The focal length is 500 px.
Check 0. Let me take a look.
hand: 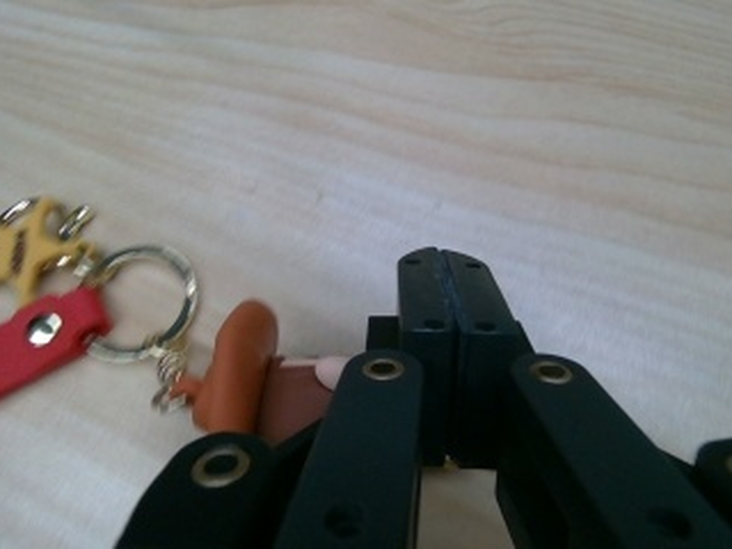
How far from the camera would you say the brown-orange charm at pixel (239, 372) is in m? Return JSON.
{"result_m": 0.089}

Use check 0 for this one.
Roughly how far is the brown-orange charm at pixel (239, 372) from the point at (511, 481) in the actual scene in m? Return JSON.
{"result_m": 0.049}

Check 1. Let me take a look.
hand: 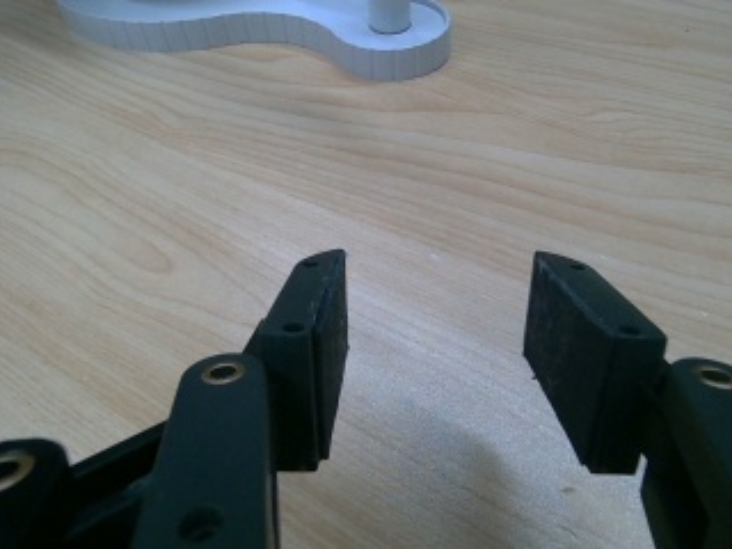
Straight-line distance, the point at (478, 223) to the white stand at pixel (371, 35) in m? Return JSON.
{"result_m": 0.115}

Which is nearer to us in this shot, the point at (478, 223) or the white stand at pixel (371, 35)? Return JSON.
{"result": "point at (478, 223)"}

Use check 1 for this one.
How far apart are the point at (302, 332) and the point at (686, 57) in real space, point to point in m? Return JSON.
{"result_m": 0.254}

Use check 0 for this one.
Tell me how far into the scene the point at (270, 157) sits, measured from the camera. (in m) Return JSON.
{"result_m": 0.147}

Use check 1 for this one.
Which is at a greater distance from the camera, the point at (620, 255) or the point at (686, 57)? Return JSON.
{"result": "point at (686, 57)"}

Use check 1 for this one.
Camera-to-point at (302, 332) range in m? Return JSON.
{"result_m": 0.075}

